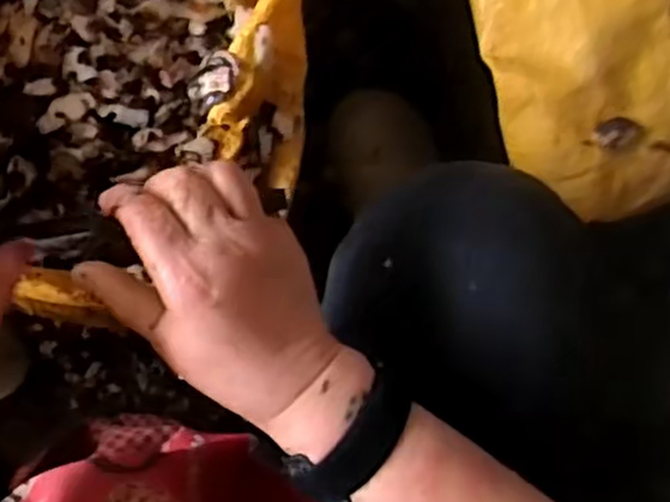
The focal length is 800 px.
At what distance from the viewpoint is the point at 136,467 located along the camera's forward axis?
41.3 centimetres

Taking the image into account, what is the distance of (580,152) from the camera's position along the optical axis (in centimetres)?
62.9

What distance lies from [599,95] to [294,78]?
231 mm

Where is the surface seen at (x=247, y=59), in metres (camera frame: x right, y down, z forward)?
(-0.061, -0.127, 0.522)

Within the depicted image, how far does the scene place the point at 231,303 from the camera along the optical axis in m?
0.363

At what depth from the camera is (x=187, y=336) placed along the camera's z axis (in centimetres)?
36.9

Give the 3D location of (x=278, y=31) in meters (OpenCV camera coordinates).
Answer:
(-0.042, -0.150, 0.539)

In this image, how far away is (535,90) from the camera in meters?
0.611

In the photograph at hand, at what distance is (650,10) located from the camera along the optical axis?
2.003 ft

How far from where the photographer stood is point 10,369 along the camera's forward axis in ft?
2.602

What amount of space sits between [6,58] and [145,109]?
0.103m

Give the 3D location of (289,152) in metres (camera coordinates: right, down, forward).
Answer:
(-0.036, -0.070, 0.562)

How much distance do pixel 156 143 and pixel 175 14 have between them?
9.1cm

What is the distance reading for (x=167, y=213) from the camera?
36.8 centimetres

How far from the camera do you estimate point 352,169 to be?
2.870 ft

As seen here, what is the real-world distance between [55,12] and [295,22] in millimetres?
162

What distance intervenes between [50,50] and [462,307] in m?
0.302
